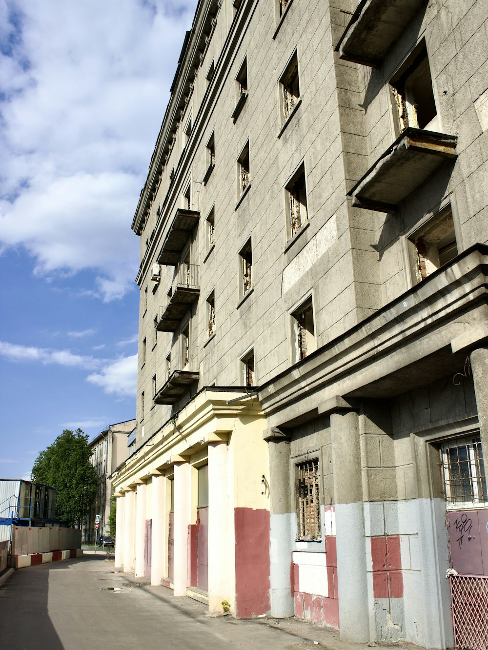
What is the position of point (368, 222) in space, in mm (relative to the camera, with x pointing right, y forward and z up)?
(2197, 10461, 1810)

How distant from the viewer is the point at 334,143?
11.1m

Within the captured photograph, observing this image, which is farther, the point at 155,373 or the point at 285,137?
the point at 155,373

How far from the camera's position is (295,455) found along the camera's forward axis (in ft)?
40.4

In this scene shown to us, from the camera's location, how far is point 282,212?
13.6 meters

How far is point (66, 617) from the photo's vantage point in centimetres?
1270

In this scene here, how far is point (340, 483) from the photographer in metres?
9.57

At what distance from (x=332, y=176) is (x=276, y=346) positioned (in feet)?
13.5

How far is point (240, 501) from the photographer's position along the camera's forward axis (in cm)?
1243

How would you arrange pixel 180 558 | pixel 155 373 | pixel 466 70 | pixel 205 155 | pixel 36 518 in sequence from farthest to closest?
pixel 36 518 → pixel 155 373 → pixel 205 155 → pixel 180 558 → pixel 466 70

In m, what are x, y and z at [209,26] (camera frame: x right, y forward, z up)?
(-1.34, 22.84, 11.50)

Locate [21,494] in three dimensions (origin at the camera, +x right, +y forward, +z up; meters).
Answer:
(-14.20, 37.84, -10.81)

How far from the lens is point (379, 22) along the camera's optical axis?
9.68 m

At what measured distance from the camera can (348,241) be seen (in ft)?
33.7

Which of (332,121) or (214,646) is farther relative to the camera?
(332,121)

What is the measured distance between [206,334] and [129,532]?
564 inches

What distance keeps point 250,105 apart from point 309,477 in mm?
10500

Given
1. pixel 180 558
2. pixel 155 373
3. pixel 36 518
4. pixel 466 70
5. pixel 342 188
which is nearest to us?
pixel 466 70

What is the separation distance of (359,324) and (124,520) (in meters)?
26.4

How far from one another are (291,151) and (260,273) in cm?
306

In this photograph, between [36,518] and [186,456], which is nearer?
[186,456]

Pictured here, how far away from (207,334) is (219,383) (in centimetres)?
289

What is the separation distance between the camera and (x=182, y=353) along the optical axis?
78.8 ft
